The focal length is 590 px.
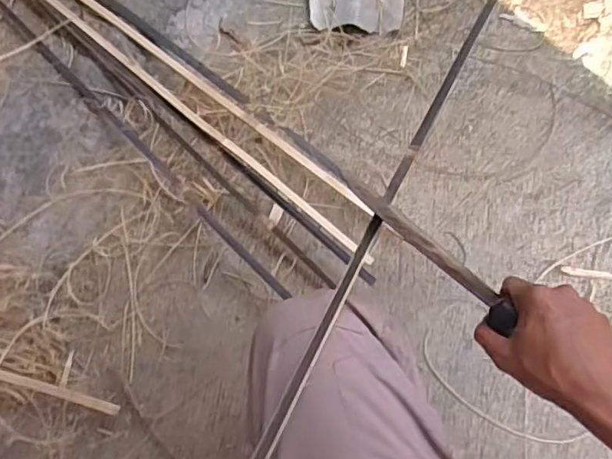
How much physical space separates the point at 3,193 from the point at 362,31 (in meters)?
0.582

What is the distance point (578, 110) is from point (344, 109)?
0.357 m

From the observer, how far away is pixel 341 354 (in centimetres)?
49.3

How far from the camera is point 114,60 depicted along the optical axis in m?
0.863

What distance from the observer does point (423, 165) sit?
2.813 feet

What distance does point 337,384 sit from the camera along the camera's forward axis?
48.0 centimetres

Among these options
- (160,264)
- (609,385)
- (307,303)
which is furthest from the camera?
(160,264)

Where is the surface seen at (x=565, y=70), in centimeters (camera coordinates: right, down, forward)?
(41.1, -25.1, 91.1)

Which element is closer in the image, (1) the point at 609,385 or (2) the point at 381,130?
(1) the point at 609,385

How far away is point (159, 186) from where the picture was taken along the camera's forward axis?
85.4 cm

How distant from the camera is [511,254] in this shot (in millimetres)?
807

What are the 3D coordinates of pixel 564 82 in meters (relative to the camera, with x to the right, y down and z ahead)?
(0.405, -0.231, 0.903)

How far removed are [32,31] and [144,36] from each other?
0.560ft

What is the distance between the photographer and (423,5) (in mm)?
956

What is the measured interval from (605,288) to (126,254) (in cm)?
64.6

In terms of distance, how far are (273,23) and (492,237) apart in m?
0.483

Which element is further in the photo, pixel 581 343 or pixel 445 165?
pixel 445 165

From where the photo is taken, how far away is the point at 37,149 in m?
0.828

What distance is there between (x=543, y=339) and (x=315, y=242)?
1.328ft

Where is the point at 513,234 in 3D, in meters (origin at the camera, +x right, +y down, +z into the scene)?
(0.289, 0.006, 0.816)

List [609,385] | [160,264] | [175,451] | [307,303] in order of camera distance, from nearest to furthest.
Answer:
[609,385] < [307,303] < [175,451] < [160,264]

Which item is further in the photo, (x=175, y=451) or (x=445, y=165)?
(x=445, y=165)

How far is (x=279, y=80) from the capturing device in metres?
0.905
